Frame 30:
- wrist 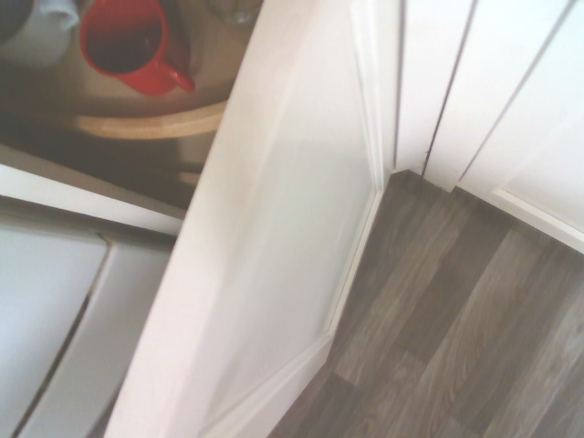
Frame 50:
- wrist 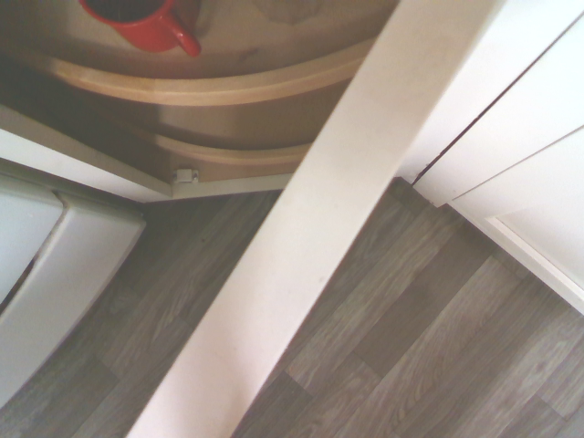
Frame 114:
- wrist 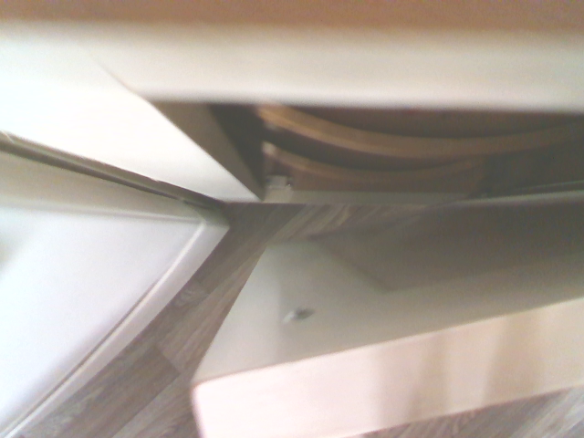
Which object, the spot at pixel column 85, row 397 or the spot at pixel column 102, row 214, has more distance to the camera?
The spot at pixel column 85, row 397
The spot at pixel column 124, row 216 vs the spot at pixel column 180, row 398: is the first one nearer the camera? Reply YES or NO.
YES
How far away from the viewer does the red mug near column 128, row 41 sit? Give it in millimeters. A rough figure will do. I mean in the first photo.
594mm
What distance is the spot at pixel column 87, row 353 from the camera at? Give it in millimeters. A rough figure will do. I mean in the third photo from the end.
791mm
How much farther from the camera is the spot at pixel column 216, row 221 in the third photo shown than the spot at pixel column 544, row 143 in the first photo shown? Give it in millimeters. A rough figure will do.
165mm
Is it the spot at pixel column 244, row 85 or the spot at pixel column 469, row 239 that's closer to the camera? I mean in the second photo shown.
The spot at pixel column 244, row 85
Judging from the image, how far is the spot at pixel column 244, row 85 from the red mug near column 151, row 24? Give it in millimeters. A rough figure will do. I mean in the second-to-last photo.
89mm
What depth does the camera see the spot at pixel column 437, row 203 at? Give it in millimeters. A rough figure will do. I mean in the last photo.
851mm
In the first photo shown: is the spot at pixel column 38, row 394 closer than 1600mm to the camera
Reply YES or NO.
YES
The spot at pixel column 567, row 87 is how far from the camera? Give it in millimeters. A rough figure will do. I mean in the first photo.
441mm
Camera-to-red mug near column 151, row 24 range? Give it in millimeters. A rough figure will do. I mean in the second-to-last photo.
445mm
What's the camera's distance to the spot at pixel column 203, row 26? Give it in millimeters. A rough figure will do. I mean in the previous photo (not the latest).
512mm
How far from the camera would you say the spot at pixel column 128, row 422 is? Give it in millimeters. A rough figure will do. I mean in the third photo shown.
942mm
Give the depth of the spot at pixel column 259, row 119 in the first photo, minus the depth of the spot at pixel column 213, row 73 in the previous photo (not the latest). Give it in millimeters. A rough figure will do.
-307mm
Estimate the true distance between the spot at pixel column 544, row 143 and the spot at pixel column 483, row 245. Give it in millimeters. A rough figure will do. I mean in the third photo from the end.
419mm
